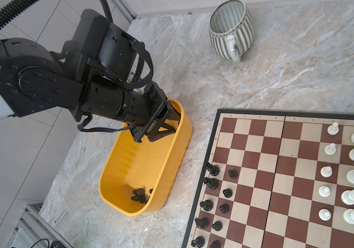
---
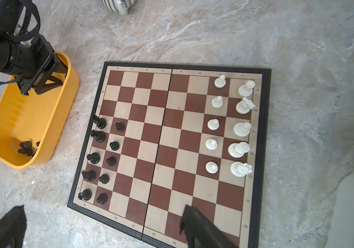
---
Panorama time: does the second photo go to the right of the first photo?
yes

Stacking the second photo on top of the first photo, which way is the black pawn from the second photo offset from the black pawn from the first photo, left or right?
left

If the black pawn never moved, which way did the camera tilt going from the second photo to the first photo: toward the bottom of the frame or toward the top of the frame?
toward the top of the frame

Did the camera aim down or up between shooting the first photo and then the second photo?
down

